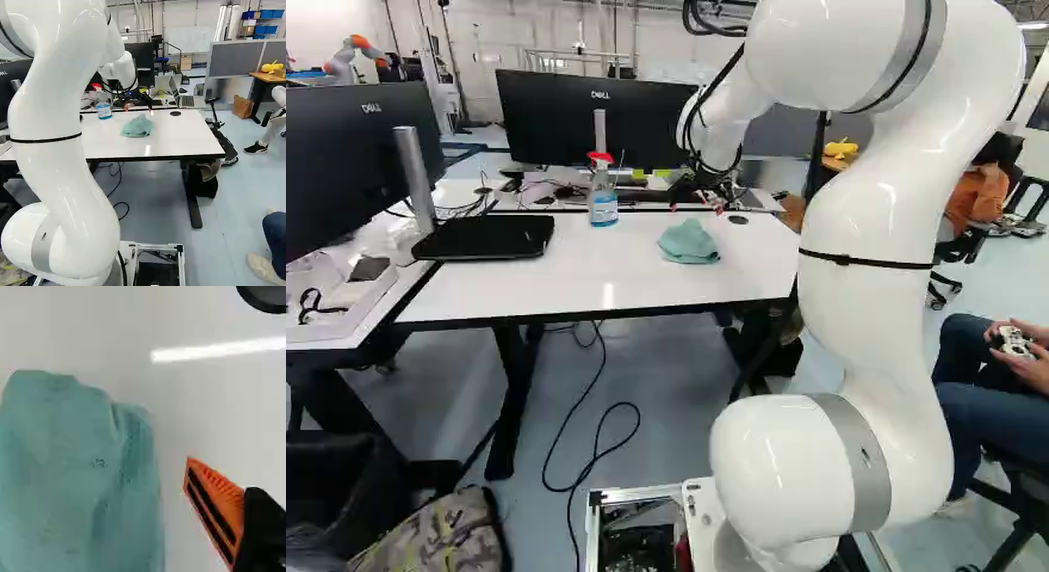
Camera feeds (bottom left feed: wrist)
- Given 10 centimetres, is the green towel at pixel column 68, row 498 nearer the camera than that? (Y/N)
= N
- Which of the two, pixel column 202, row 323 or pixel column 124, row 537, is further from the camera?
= pixel column 202, row 323
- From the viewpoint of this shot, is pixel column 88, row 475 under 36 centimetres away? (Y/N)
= Y
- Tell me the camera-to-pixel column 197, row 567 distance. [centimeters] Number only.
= 31.0
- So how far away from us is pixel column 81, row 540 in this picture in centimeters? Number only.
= 25.8
